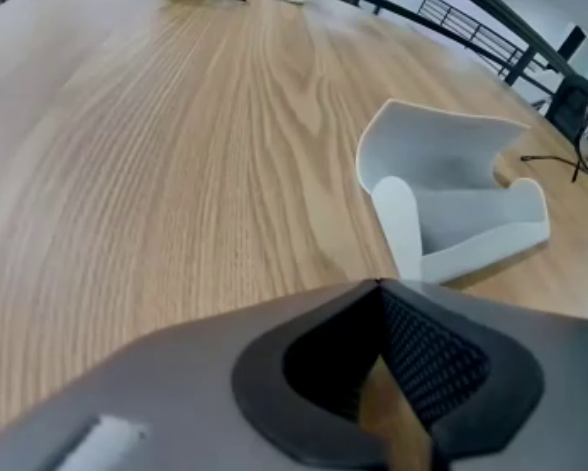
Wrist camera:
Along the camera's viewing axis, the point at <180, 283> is 10.9 centimeters out.
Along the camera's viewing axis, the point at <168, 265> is 11.1 centimeters out.
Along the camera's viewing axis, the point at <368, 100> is 21.5 centimeters out.
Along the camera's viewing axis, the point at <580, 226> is 19.7 centimeters out.
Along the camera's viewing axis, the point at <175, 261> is 11.3 centimeters out.
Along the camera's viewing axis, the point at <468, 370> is 5.6 centimeters out.
